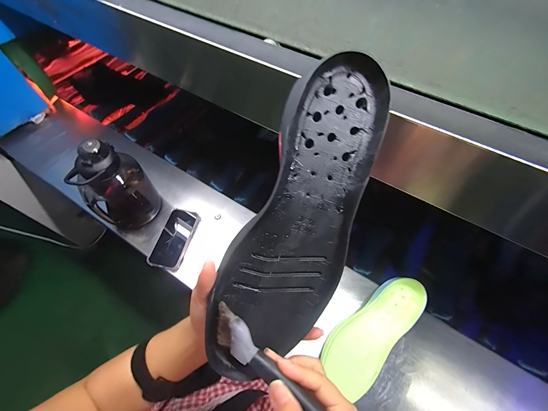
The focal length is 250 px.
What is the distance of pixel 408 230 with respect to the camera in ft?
2.168

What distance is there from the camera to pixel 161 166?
746 millimetres

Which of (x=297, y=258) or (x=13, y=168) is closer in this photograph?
(x=297, y=258)

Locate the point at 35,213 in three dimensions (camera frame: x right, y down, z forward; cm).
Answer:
(-96.4, 3.4, 102.9)

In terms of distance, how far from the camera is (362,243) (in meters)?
0.673

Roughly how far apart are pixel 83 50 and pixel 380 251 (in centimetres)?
149.0

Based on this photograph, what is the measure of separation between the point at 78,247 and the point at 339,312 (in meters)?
1.276

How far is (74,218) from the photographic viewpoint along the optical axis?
1.140 meters

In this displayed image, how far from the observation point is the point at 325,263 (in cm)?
25.5

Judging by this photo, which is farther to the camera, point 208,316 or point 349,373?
point 349,373

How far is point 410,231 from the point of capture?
0.663 metres

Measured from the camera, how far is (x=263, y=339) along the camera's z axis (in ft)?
0.819

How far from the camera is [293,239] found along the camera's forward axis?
249 millimetres

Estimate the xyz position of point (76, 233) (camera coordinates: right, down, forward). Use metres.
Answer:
(-0.918, 0.130, 1.184)

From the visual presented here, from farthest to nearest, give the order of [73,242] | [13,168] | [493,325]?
[73,242]
[13,168]
[493,325]

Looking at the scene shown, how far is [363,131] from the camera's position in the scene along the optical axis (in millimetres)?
236

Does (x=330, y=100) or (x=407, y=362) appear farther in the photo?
(x=407, y=362)

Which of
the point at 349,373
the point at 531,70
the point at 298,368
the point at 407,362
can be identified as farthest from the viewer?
the point at 407,362

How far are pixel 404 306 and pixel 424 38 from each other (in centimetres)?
47.5

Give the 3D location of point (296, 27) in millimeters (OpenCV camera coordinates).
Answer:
(31, -240, 344)

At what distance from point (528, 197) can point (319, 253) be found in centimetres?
59.6

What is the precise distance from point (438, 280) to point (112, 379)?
28.87 inches

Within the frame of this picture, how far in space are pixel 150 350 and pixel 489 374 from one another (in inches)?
23.97
